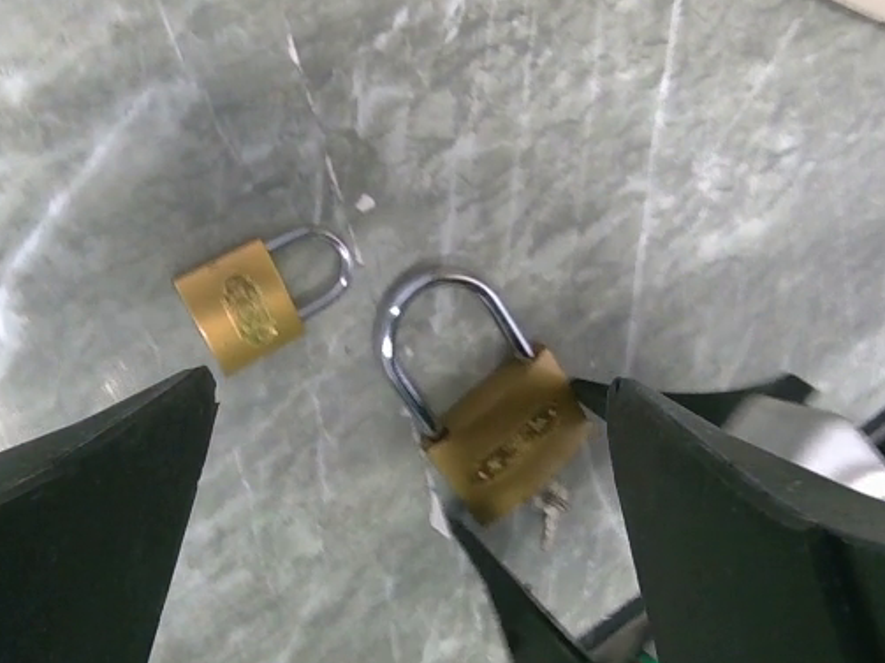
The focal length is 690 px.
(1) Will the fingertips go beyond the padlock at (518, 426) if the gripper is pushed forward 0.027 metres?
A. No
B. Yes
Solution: A
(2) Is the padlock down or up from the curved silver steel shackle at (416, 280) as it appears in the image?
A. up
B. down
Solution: B
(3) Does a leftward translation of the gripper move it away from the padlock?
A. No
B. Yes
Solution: B
